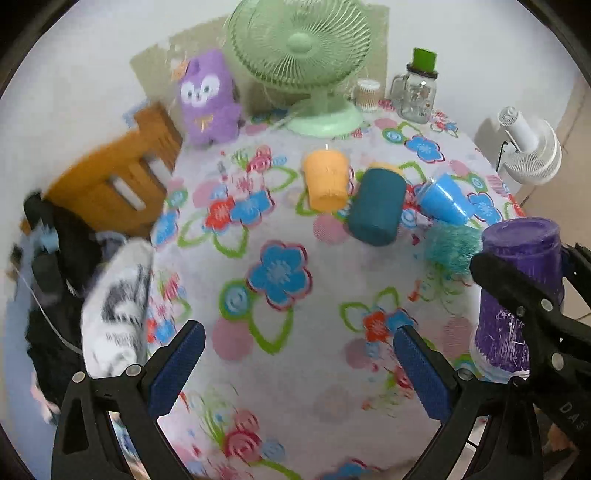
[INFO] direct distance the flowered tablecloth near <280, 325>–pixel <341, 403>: 0.120 meters
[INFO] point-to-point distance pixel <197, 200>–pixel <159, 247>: 0.108 meters
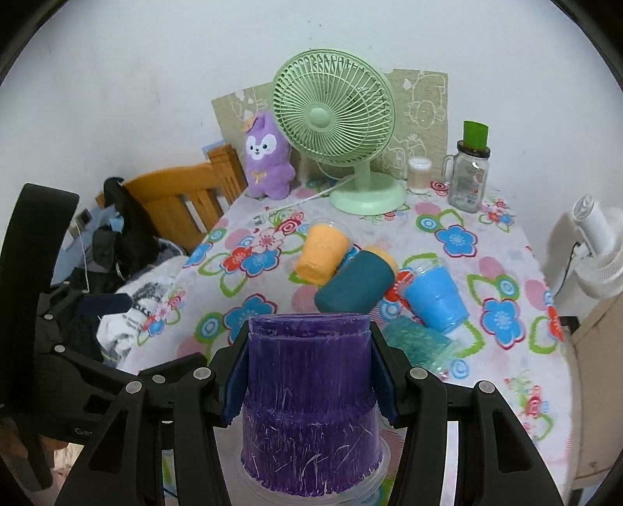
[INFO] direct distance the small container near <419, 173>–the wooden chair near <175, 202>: 0.819 meters
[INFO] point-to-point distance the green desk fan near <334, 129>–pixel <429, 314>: 0.292 meters
